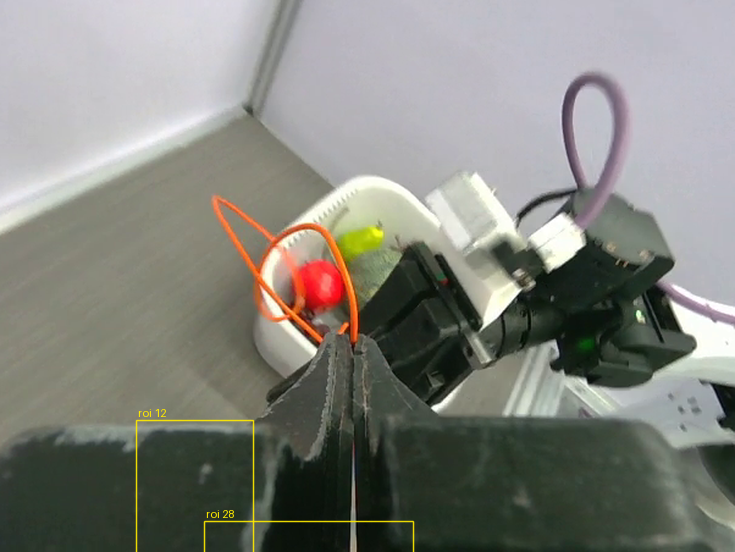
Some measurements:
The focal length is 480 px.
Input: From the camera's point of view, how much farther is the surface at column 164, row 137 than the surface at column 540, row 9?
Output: 148 millimetres
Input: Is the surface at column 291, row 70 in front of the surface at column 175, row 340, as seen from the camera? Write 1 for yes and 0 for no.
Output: 0
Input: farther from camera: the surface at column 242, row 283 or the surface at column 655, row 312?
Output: the surface at column 242, row 283
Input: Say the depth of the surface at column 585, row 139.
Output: 710 millimetres
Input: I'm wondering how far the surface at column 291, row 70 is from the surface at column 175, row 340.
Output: 549 millimetres
